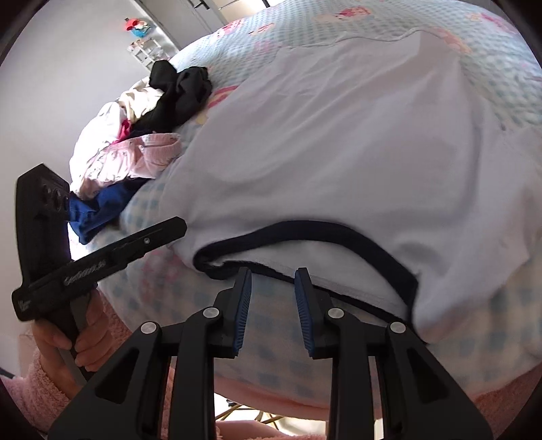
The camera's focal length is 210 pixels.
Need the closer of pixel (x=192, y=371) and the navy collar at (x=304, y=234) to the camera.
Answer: pixel (x=192, y=371)
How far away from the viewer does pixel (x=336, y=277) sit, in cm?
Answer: 12.6 cm
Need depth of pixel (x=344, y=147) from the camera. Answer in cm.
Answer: 15.4 cm
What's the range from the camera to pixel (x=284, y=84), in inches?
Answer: 9.5 in
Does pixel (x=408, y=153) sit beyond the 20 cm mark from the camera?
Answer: nope
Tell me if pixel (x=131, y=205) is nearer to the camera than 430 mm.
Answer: yep
